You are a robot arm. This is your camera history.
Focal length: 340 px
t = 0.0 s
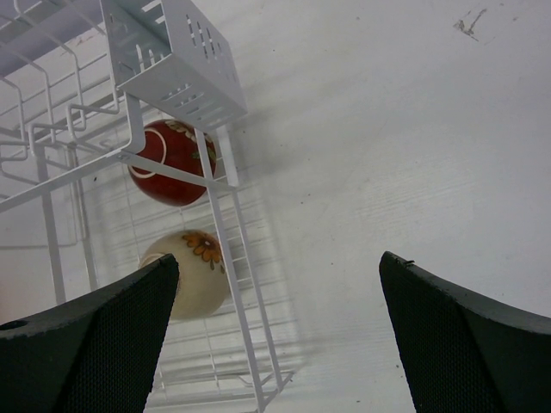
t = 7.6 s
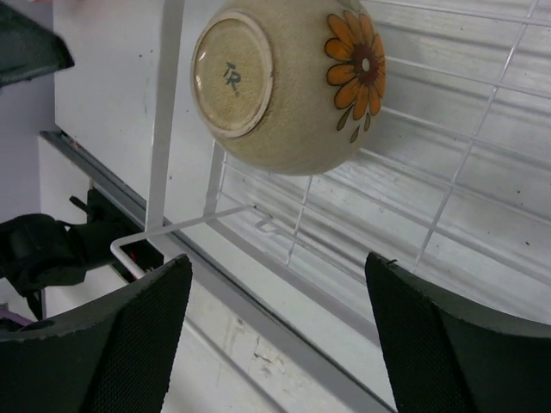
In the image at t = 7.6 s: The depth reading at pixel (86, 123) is 50.0 centimetres.
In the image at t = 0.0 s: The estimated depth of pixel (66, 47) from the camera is 59.8 centimetres.
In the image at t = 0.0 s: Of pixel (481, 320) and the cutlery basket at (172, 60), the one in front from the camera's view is pixel (481, 320).
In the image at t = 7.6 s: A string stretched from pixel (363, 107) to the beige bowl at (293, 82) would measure 4.4 centimetres.
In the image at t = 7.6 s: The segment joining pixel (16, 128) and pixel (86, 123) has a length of 19.2 centimetres.
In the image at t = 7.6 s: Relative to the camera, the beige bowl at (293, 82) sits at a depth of 15.5 centimetres.
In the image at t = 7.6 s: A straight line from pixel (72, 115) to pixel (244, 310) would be 41.9 centimetres long.
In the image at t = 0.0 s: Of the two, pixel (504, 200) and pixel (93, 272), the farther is pixel (93, 272).
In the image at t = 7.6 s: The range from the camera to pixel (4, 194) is 62.4 centimetres.
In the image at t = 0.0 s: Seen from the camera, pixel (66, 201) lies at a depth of 58.2 centimetres.
